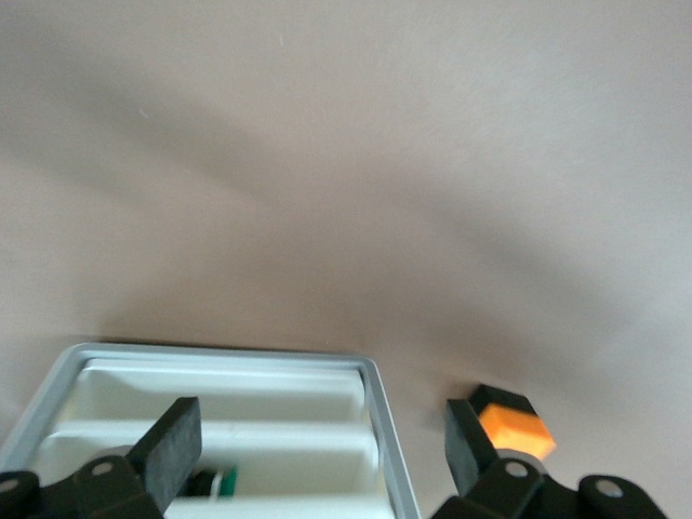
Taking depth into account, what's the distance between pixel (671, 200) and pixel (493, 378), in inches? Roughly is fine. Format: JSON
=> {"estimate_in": 10}
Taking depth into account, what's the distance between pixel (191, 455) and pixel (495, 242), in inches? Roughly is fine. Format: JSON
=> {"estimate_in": 13}
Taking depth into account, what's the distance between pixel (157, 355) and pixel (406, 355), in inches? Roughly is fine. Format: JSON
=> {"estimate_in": 10}
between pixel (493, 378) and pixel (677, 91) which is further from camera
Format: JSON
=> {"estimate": "pixel (493, 378)"}
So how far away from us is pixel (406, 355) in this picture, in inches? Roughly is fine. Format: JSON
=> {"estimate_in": 18}
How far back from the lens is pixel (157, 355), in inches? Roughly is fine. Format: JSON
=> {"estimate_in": 15}
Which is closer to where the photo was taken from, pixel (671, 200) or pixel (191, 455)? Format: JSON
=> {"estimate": "pixel (191, 455)"}
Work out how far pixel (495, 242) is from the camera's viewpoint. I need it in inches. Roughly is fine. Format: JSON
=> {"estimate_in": 15}
